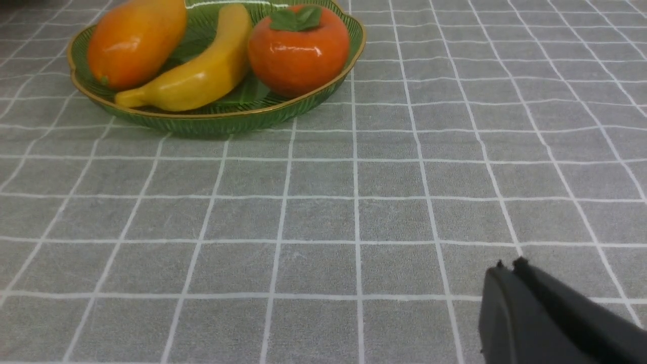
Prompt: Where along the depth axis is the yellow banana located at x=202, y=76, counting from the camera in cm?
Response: 36.1 centimetres

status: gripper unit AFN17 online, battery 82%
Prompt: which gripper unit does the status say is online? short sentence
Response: Gripper unit AFN17 is online.

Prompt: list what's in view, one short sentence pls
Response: A green dish holding a banana, a persimmon-like fruit and an orange-yellow fruit on a grey checked cloth, with a dark gripper part at the corner.

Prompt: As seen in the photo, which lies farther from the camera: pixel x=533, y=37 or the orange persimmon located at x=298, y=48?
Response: Pixel x=533, y=37

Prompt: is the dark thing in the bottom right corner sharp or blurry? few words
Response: Somewhat blurry and dark

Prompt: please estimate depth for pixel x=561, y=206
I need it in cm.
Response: 29.6 centimetres

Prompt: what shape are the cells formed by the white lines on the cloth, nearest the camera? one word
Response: Rectangular

